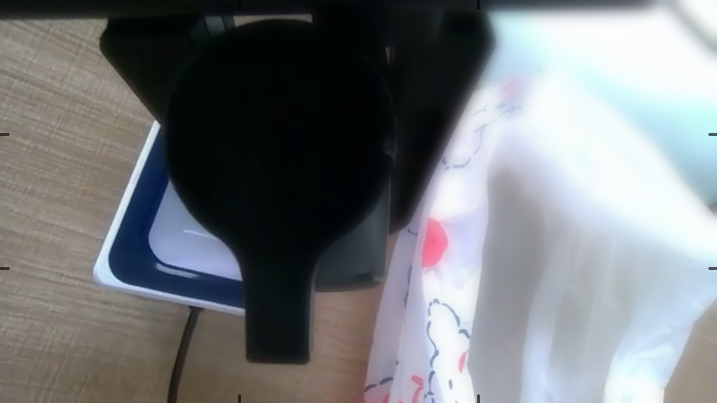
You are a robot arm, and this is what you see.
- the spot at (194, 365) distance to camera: 21.2 cm
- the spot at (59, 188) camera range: 18.6 cm
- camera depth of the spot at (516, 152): 28.0 cm
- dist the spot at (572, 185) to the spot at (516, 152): 5.2 cm
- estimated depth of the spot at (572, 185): 28.6 cm
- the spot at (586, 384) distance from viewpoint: 27.5 cm
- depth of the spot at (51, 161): 18.5 cm
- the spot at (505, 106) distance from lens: 19.9 cm
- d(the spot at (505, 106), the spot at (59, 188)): 23.8 cm
